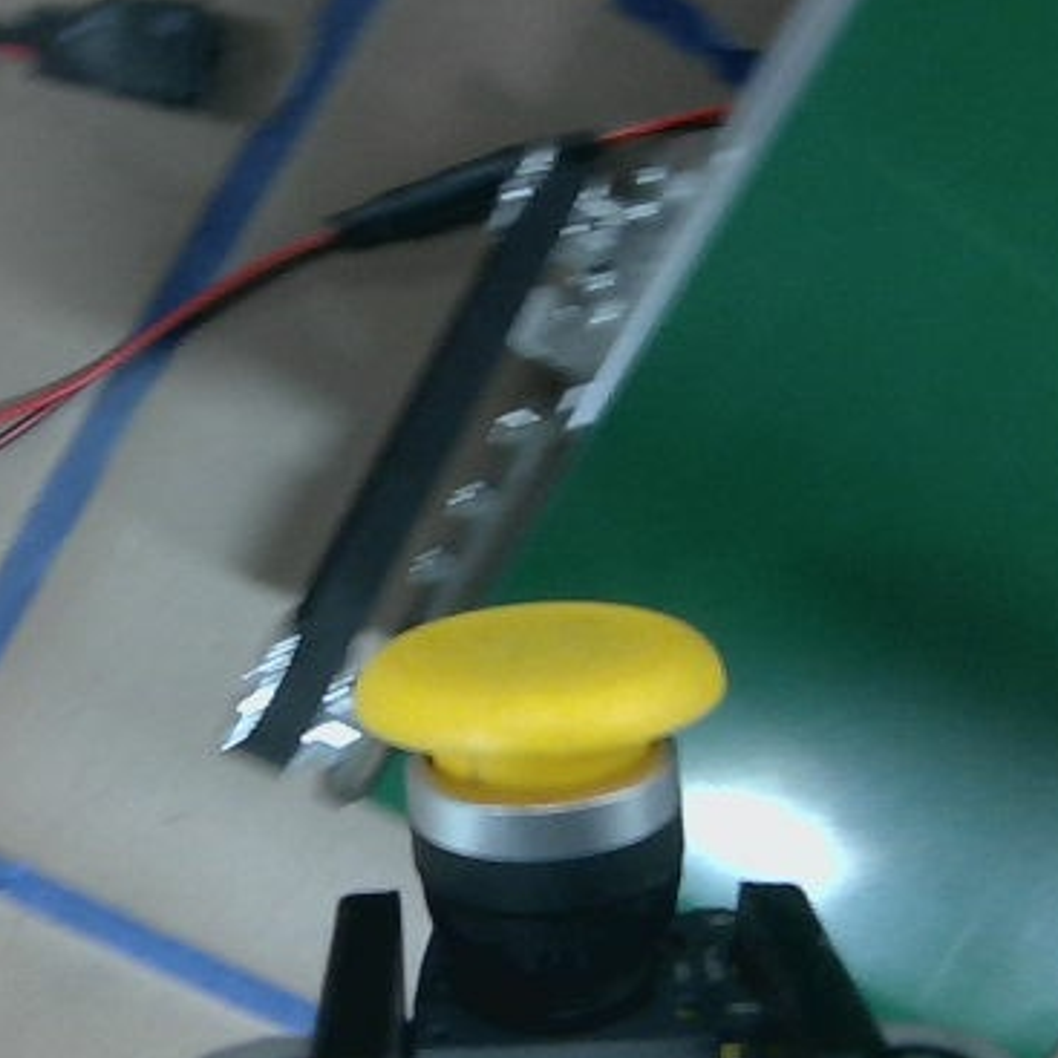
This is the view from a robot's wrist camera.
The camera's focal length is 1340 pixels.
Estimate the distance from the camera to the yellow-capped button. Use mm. 141 millimeters
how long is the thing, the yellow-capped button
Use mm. 40 millimeters
